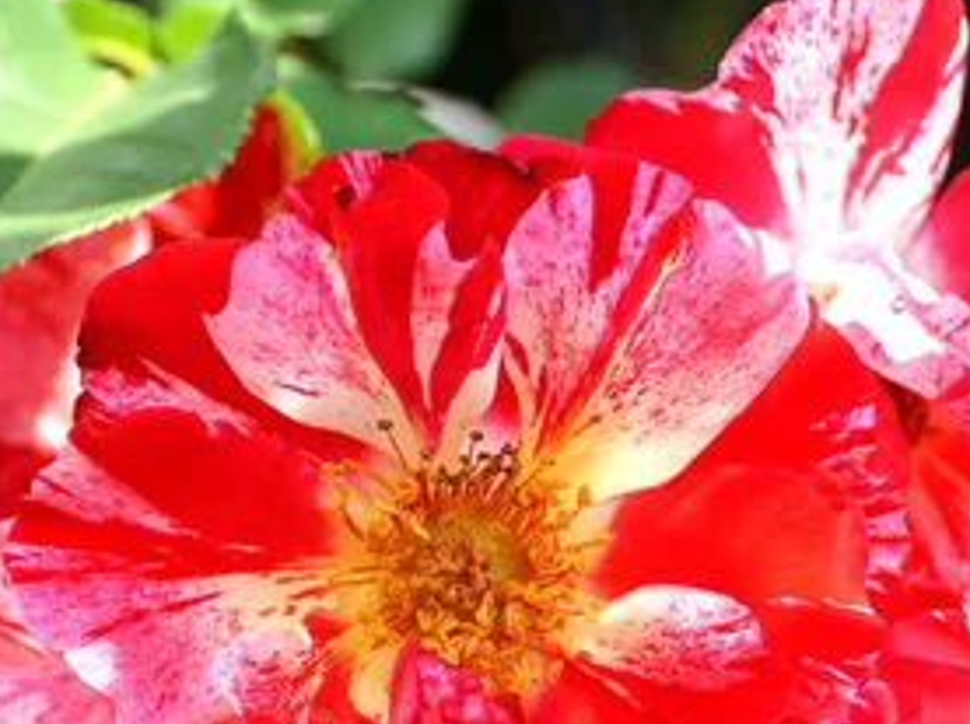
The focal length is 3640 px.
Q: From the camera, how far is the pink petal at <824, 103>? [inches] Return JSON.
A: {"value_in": 13.9}
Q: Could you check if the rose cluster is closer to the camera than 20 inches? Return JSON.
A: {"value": true}
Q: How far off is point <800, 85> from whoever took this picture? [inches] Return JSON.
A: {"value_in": 13.9}
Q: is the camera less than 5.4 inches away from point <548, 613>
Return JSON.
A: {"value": false}
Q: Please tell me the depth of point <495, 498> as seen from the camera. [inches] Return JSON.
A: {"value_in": 13.5}
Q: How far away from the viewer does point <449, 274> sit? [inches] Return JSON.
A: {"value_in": 12.9}
